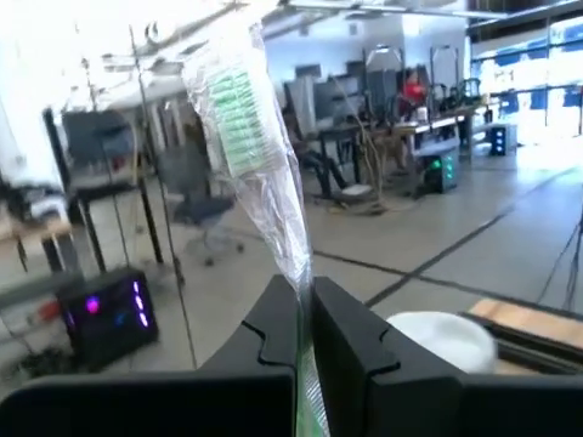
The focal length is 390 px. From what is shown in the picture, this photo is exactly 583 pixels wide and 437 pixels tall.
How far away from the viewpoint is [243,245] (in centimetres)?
396.7

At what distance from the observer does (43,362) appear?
87.96 inches

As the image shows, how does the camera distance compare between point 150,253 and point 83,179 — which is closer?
point 83,179

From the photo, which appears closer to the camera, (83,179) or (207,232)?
(83,179)

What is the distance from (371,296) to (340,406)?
2.69 metres

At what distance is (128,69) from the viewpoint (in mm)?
3811

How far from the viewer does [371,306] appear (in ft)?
8.36

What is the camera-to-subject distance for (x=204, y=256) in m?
3.77

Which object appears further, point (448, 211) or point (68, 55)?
point (448, 211)

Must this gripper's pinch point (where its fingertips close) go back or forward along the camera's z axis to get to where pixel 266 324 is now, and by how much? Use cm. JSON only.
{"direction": "back", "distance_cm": 3.4}

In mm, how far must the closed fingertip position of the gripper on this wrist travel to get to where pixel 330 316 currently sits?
29

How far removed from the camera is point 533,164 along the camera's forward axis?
5.30 m

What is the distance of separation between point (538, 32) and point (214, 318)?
524.5 cm

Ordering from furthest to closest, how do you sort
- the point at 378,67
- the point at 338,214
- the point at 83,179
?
1. the point at 378,67
2. the point at 338,214
3. the point at 83,179

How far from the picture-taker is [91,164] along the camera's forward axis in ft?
9.07

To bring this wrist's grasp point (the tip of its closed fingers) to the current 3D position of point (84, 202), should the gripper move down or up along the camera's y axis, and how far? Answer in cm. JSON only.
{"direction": "up", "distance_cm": 14.1}

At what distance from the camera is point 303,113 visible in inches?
187.21

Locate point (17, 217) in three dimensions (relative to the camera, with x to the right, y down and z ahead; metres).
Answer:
(-1.709, -0.004, 2.339)

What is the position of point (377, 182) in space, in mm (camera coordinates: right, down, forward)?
(1021, -430, 4805)

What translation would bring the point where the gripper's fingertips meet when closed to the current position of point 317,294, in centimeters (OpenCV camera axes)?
(0.3, -0.2, -1.6)

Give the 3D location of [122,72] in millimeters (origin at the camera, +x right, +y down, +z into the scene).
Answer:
(-1672, -1444, 3781)

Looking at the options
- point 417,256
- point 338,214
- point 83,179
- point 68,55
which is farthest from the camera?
point 338,214

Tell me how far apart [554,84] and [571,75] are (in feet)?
0.60

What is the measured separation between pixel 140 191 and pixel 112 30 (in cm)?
178.5

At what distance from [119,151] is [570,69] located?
5.32 m

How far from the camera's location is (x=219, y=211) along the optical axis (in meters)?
3.65

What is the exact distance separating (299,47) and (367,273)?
11.003 feet
